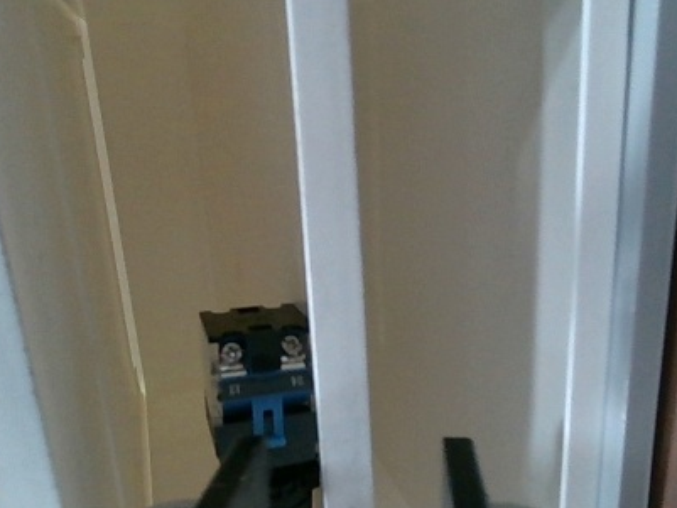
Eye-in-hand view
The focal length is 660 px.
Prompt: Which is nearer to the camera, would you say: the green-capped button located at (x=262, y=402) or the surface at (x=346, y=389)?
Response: The surface at (x=346, y=389), by the look of it.

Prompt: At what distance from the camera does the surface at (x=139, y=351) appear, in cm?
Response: Its depth is about 46.2 centimetres.

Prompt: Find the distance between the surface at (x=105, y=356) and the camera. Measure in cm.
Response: Roughly 27.6 centimetres.

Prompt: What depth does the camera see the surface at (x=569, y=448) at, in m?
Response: Close to 0.167 metres.

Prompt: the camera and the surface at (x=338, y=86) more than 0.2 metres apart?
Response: no

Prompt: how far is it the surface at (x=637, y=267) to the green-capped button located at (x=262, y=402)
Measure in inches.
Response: My estimate is 3.9 inches.

